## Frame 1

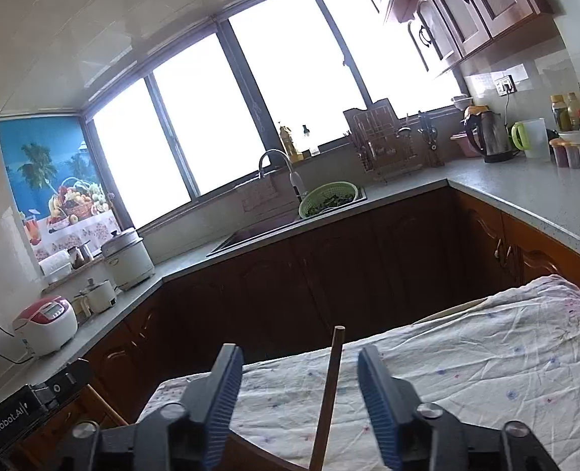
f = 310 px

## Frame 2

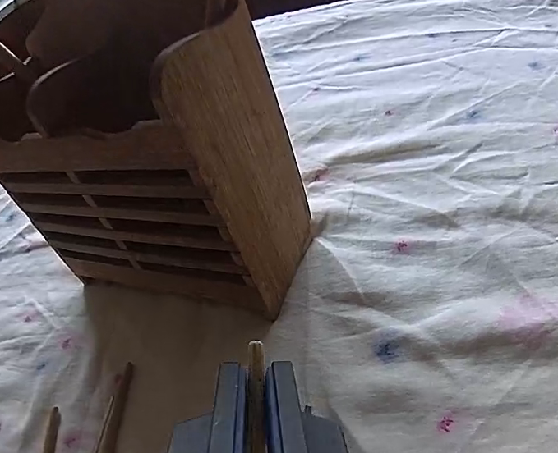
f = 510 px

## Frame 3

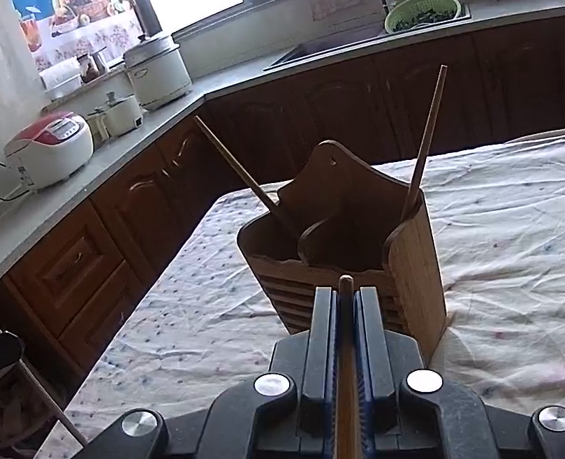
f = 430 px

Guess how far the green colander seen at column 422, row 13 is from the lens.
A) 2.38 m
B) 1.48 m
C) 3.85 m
B
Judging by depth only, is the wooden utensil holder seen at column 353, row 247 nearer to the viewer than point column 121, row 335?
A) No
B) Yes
B
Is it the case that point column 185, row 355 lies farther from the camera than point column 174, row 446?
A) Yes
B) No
A
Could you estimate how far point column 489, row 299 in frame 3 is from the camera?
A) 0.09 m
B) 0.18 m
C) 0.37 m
C
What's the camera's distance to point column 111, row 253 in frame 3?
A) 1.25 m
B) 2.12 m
A
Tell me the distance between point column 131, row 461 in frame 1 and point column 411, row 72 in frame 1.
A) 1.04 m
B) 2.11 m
B
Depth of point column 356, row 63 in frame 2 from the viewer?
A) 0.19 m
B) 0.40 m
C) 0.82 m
B
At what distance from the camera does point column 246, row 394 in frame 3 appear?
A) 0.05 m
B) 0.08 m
B
